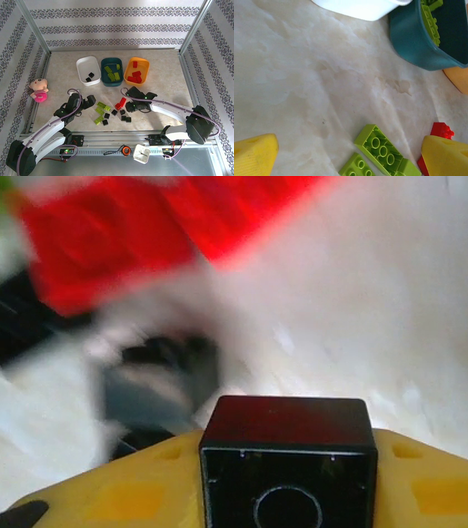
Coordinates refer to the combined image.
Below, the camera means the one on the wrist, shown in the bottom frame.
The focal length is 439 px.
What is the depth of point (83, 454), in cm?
17.4
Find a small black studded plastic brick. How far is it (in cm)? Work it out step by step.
Location: (289, 462)
Edges: (201, 474), (375, 474)
Apparent size = 375 - 201 = 174 px
Actual size ≈ 2.8 cm
Distance = focal length · actual size / apparent size = 439 · 2.8 / 174 = 7.1 cm
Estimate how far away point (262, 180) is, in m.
0.129
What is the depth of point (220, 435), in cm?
7.4
